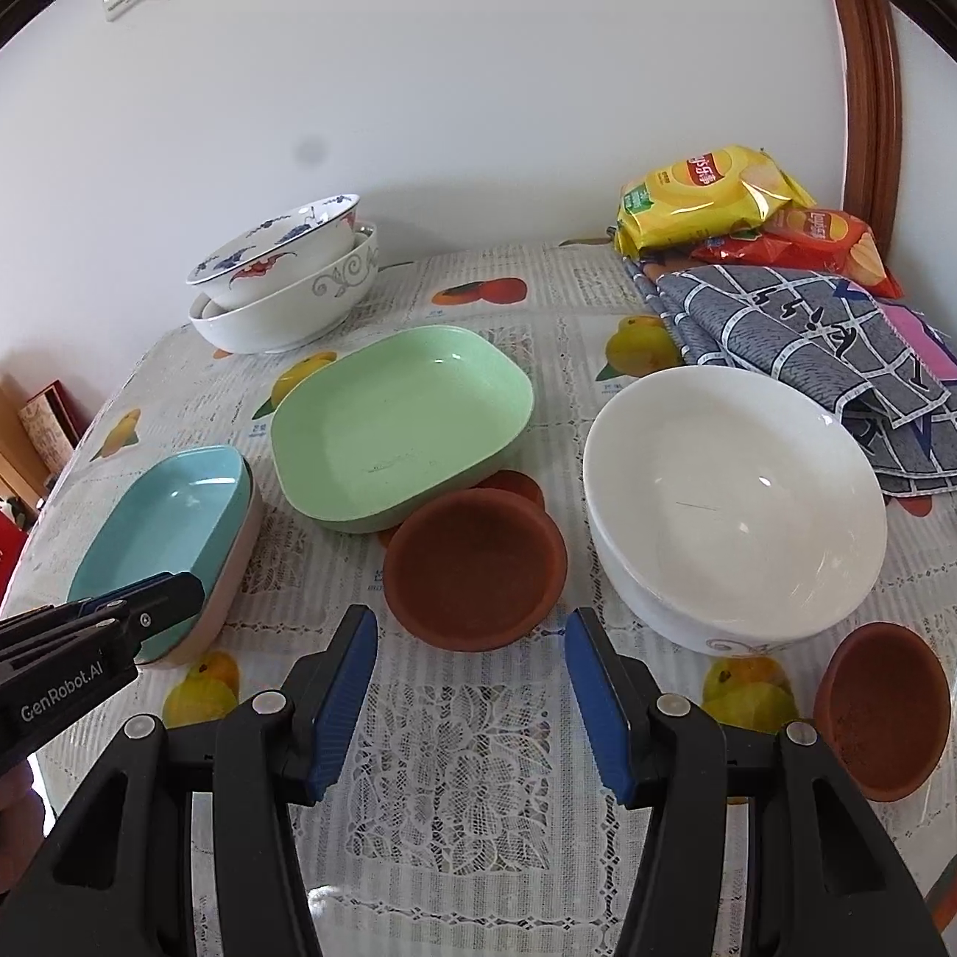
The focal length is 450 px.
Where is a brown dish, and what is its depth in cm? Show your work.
Pixel: (476, 566)
Edge pixels: (383, 569), (566, 569)
Size in the image = 566 - 383 = 183 px
True size ~ 7.2 cm
Distance from the camera = focal length * true size / size in the image = 450 * 7.2 / 183 = 17.7 cm
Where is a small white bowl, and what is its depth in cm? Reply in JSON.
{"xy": [305, 311], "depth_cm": 32.1}
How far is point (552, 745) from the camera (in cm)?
15.1
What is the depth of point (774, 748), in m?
0.064
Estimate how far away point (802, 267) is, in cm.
27.2
